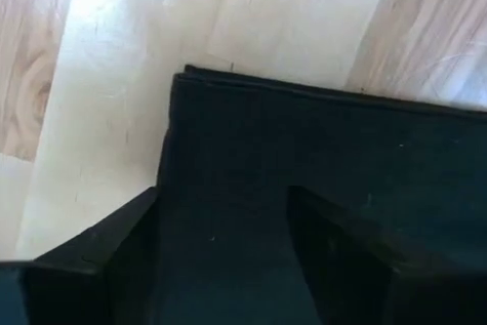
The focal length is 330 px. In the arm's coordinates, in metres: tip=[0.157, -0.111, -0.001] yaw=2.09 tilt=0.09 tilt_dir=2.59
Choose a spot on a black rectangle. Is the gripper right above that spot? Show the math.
Black rectangle: pixel (227, 162)
Going straight down, the gripper lands at: (224, 187)
Offset right in the image ≈ 0.000 m
Offset up in the image ≈ 0.009 m
Image right, in the arm's axes = (cos(yaw), sin(yaw)) = (cos(2.09), sin(2.09)) = (-0.496, 0.868)
Image up, in the arm's axes = (-sin(yaw), cos(yaw)) = (-0.868, -0.496)
Move = offset right * image right + offset up * image up = 0.000 * (-0.496, 0.868) + 0.009 * (-0.868, -0.496) = (-0.008, -0.004) m
Target = tip + move = (0.157, -0.111) + (-0.008, -0.004) = (0.149, -0.115) m
Distance to move = sqrt((-0.008)^2 + (-0.004)^2) = 0.009 m
Lined up (within 0.02 m)? 0.009 < 0.02, so yes
